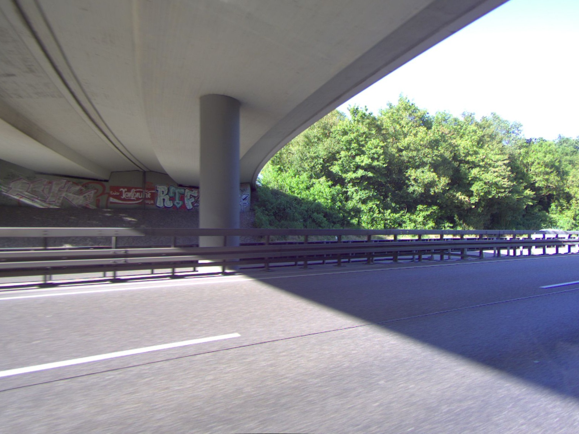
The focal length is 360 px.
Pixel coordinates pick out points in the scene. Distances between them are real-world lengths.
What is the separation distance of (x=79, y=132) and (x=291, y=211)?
1896 centimetres

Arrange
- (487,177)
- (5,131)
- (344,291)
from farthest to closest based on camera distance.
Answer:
1. (487,177)
2. (5,131)
3. (344,291)

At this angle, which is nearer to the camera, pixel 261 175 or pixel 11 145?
pixel 11 145

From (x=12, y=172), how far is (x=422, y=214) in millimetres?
39550

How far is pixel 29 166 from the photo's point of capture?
2477 cm

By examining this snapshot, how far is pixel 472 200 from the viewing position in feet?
143

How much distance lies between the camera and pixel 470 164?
144ft

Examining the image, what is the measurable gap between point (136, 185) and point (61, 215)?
6207 millimetres

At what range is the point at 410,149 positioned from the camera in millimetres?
38010

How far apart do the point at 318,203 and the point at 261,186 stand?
720 centimetres

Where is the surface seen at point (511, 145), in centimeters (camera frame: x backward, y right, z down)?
(-5343, 3229, -997)

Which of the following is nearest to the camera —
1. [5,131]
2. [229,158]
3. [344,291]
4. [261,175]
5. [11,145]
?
[344,291]

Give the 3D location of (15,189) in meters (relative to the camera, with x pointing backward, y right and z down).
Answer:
(-24.46, -19.40, -1.87)

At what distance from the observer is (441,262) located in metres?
12.3

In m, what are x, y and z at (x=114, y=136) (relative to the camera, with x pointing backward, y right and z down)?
(-19.37, -9.71, -4.27)

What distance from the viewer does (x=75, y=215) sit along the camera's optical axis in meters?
24.8

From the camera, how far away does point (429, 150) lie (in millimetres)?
38174

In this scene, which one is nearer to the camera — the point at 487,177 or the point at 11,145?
the point at 11,145

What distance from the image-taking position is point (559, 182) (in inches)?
2104

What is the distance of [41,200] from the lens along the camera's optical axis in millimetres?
25306

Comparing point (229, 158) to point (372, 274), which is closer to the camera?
point (372, 274)

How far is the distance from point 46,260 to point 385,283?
7.20m

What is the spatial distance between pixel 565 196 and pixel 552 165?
16.0ft
